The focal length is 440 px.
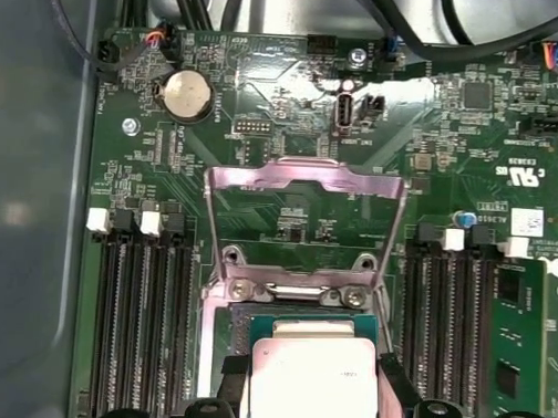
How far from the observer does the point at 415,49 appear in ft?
0.550

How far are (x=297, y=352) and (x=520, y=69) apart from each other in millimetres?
150

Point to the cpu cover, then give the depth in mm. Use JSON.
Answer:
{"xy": [301, 176], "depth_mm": 130}

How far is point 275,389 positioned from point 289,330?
0.065 feet

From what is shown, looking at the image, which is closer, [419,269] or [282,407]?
[282,407]

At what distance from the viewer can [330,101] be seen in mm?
185

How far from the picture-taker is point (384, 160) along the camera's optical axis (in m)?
0.184

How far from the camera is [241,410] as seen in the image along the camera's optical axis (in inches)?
4.75

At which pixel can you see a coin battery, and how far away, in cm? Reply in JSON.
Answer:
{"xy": [185, 94], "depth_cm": 18.1}

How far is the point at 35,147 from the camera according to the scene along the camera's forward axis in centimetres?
15.1

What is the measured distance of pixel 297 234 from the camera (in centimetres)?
18.3

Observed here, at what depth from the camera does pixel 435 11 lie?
0.199m

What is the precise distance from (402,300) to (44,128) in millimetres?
150

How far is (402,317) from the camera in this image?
0.178m

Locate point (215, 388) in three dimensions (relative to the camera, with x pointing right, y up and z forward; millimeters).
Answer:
(-25, -72, 179)

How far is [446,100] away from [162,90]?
11.9 cm

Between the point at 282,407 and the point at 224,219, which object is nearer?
the point at 282,407

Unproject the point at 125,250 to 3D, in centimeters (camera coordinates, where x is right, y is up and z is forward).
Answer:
(-6.2, -1.7, 18.1)
